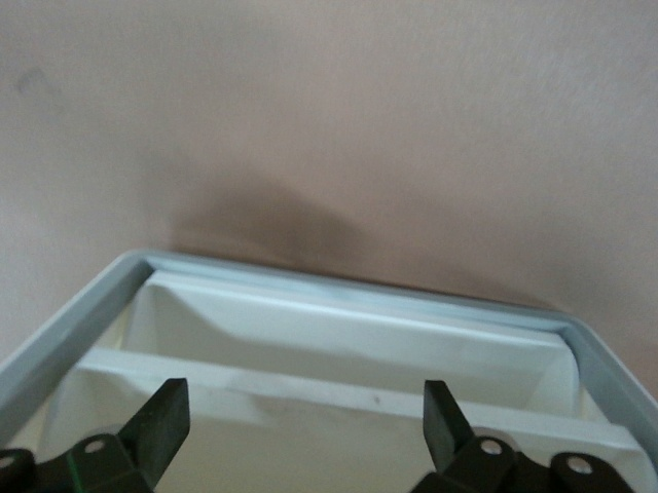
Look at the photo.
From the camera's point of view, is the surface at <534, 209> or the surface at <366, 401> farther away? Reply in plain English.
The surface at <534, 209> is deeper.
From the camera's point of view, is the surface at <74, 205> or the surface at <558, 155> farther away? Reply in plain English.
The surface at <74, 205> is deeper.
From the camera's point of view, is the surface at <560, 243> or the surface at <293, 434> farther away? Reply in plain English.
The surface at <560, 243> is deeper.
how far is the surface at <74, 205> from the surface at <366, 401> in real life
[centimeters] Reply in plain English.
Around 21.0 centimetres, point to point.
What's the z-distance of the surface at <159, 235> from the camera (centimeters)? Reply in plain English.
Maybe 24.8 centimetres.
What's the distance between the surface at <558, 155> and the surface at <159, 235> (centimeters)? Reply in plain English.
Best guess: 23.4 centimetres.
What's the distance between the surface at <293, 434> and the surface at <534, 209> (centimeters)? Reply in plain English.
approx 17.3 centimetres
